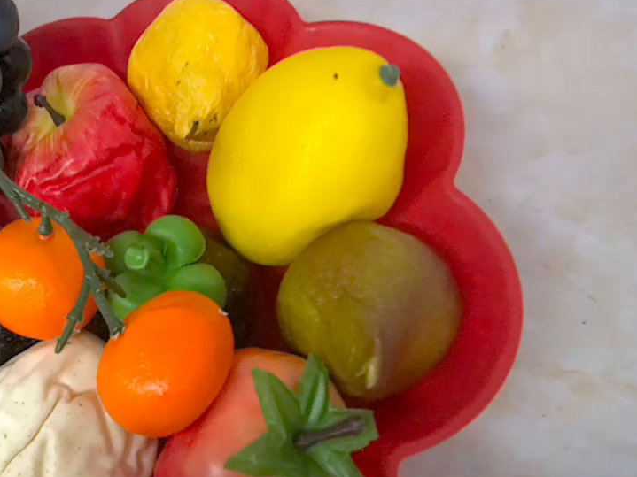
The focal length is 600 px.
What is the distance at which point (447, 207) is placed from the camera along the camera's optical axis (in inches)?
8.84

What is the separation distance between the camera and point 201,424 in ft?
0.561

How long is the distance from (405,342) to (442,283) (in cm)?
2.6

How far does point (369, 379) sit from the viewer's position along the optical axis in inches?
6.80

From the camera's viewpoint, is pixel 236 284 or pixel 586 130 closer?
pixel 236 284

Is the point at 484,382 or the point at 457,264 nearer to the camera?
the point at 484,382

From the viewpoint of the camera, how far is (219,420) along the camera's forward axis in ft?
0.557

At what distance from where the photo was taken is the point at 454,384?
0.199m

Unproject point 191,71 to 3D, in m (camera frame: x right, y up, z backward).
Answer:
(-0.049, 0.060, -0.237)

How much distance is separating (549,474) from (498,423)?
21 millimetres

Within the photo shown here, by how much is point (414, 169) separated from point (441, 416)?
8.4 cm

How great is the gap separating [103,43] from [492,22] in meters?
0.177

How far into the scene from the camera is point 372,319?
18.0 cm

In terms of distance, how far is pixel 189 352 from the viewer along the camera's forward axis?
15.9 centimetres

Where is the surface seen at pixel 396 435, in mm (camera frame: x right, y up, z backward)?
(22, -55, -188)

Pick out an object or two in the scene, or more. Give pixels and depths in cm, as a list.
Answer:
- brown-green fig (368, 308): 18.2 cm
- cream bumpy pear (34, 472): 16.1 cm
- red strawberry (216, 472): 16.4 cm
- glossy red flower-shaped plastic bowl (480, 326): 20.7 cm
- red apple (89, 151): 21.9 cm

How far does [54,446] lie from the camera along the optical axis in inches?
6.52
